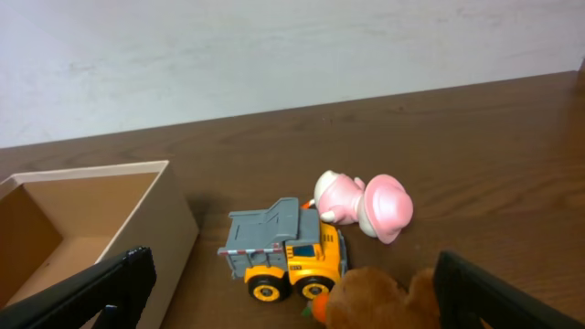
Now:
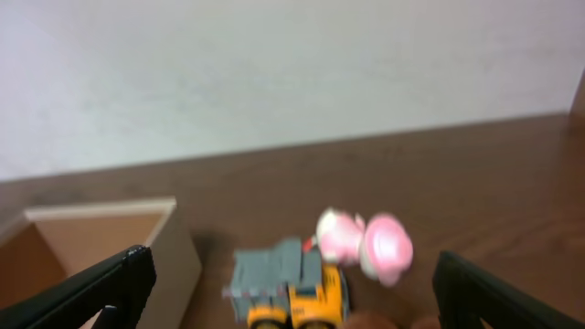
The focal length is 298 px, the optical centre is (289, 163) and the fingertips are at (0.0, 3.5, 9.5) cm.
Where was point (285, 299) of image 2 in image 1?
[282, 257]
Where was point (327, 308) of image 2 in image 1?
[325, 264]
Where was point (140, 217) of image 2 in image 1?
[131, 177]
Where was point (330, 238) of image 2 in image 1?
[328, 197]
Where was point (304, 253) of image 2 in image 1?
[302, 213]
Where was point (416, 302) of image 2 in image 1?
[415, 257]
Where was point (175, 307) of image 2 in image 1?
[172, 267]
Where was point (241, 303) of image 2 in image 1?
[238, 262]
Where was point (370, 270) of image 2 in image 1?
[369, 227]
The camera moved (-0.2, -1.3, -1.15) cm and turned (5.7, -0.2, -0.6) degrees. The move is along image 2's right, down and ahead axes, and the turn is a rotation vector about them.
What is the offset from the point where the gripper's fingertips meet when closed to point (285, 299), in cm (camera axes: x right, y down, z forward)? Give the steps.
Same point in image 1: (282, 257)
Lens distortion: small
With the camera's turn undone = (282, 257) rotated by (-5.7, 0.2, 0.6) degrees = (282, 291)
Shift in y = 291 − 299 = -8 px, too small to triangulate
Depth by eye ≈ 23.9 cm
Right of the camera = (x − centre x) × depth / focal length = (285 − 289) × 23.9 / 298 = -0.3 cm
Down from the camera = (y − centre y) × depth / focal length = (299 − 163) × 23.9 / 298 = 10.9 cm
From the fingertips = (right, down, depth) − fingertips = (-0.3, 10.9, 23.9) − (0.0, 3.5, 9.5) = (-0.3, 7.4, 14.4) cm
Between the fingers? no
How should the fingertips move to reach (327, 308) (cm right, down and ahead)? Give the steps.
Same point in image 1: (325, 264)
Lens distortion: small
With the camera's turn undone = (325, 264) rotated by (-5.7, 0.2, 0.6) degrees = (326, 299)
Shift in y = 299 − 308 = -9 px, too small to triangulate
Depth by eye ≈ 23.7 cm
Right of the camera ≈ 3.0 cm
Down from the camera ≈ 11.7 cm
From the fingertips = (right, down, depth) − fingertips = (3.0, 11.7, 23.7) − (0.0, 3.5, 9.5) = (3.0, 8.2, 14.2) cm
Between the fingers? no
